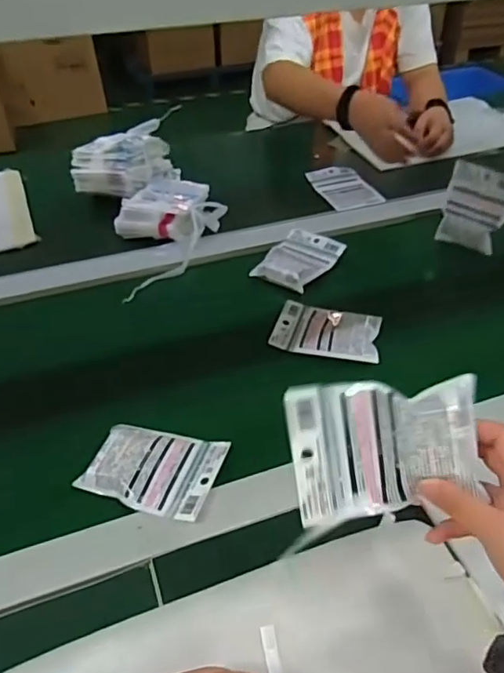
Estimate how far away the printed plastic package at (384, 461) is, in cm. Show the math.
Edges: (292, 460), (476, 431)
Actual size ~ 13.3 cm
Size in the image = sqrt((476 - 292)**2 + (460 - 431)**2) = 186 px
Focal length ~ 560 px
Depth = focal length * actual size / size in the image = 560 * 13.3 / 186 = 40.0 cm
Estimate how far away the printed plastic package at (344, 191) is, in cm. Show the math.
Edges: (306, 173), (384, 202)
Actual size ~ 15.4 cm
Size in the image = sqrt((384 - 306)**2 + (202 - 173)**2) = 83 px
Depth = focal length * actual size / size in the image = 560 * 15.4 / 83 = 103.9 cm
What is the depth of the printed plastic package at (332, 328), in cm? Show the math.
Edges: (269, 335), (379, 356)
Actual size ~ 14.5 cm
Size in the image = sqrt((379 - 269)**2 + (356 - 335)**2) = 112 px
Depth = focal length * actual size / size in the image = 560 * 14.5 / 112 = 72.5 cm
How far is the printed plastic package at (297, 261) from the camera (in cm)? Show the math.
Edges: (249, 275), (345, 244)
Actual size ~ 15.3 cm
Size in the image = sqrt((345 - 249)**2 + (275 - 244)**2) = 101 px
Depth = focal length * actual size / size in the image = 560 * 15.3 / 101 = 84.8 cm
